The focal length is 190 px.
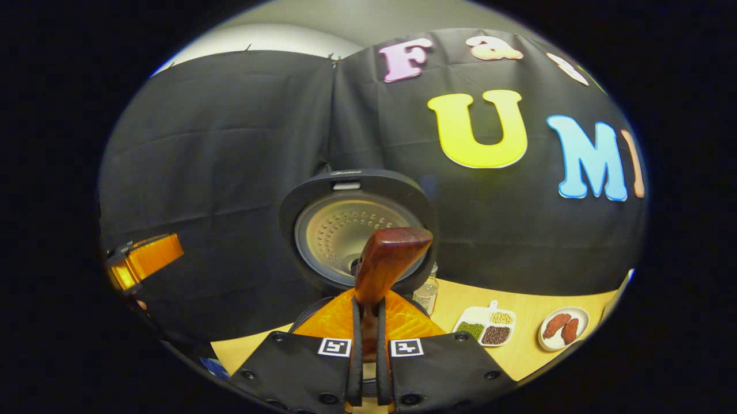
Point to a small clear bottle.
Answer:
(427, 293)

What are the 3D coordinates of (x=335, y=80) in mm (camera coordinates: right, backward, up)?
(-212, -870, 929)

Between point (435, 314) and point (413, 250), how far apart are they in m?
0.461

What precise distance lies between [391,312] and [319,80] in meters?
1.373

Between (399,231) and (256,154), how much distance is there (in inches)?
34.94

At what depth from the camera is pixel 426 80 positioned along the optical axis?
0.564 metres

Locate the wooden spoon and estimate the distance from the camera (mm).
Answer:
(384, 270), 86 mm

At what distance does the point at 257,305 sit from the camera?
0.684m

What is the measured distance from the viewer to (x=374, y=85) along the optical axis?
0.729m

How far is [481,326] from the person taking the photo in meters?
0.299

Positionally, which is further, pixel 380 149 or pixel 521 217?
pixel 380 149

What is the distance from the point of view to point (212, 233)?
1.882 ft

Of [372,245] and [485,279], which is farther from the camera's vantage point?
[485,279]

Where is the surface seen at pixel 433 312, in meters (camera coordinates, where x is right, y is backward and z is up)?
(0.175, -0.411, -0.315)

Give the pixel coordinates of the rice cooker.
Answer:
(357, 230)

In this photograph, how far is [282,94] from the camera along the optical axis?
751 mm

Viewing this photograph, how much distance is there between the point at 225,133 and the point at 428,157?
0.901m

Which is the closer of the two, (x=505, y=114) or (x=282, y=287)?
(x=505, y=114)

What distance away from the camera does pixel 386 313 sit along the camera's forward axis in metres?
0.096

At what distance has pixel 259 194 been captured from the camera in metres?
0.741
